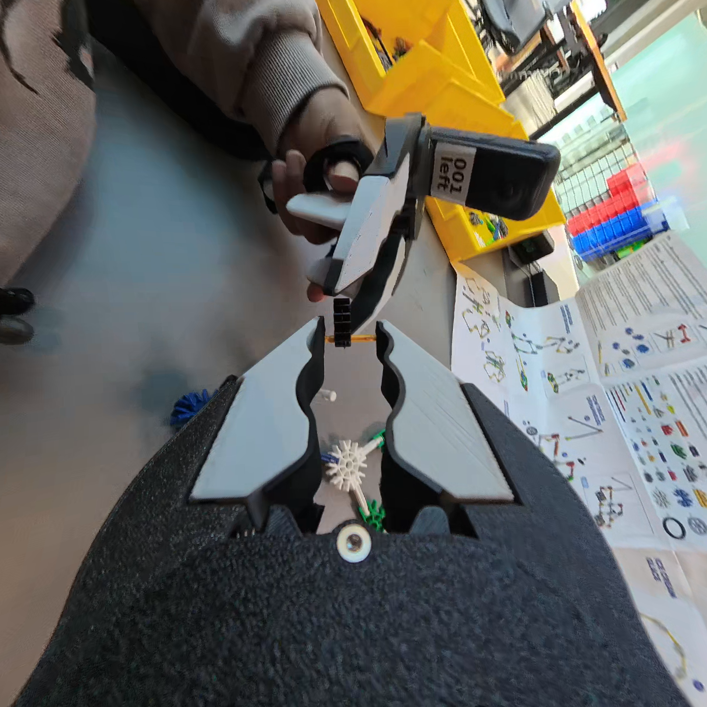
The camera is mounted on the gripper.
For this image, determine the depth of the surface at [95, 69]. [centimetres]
21 cm
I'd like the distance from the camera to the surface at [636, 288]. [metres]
0.41 m
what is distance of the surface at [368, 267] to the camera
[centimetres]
14 cm
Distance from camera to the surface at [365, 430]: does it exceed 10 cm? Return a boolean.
true
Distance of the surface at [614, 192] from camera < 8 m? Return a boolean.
true
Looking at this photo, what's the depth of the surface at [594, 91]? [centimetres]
251 cm
